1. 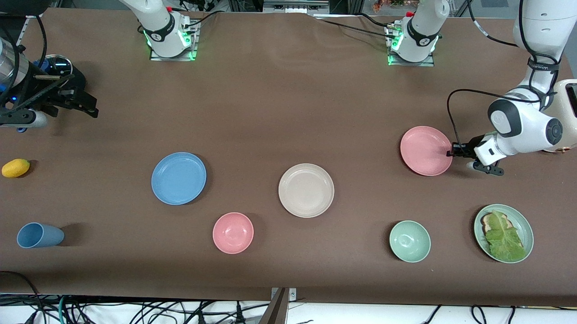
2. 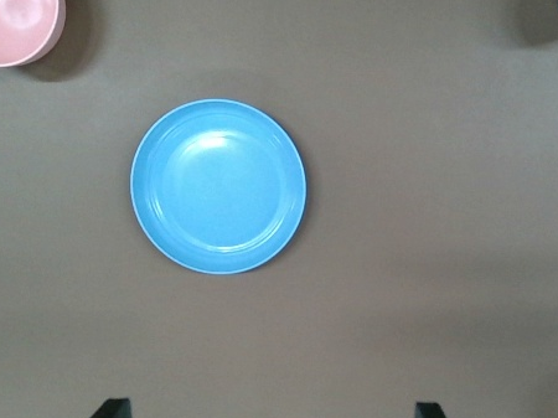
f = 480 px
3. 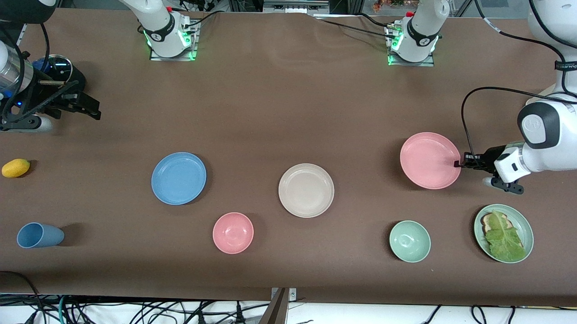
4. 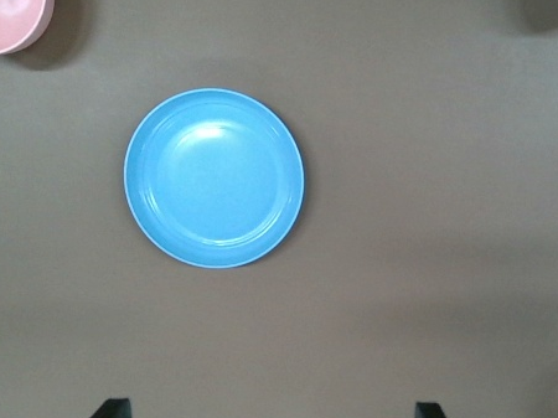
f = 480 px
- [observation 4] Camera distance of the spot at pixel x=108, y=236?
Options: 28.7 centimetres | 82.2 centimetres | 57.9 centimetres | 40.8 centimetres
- 57.9 centimetres
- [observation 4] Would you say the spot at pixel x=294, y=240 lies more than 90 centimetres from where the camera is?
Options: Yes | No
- No
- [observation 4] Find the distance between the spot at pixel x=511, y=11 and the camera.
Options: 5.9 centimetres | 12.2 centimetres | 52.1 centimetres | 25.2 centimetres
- 52.1 centimetres
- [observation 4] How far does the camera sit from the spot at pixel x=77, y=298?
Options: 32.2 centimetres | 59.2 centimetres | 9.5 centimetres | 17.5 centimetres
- 59.2 centimetres
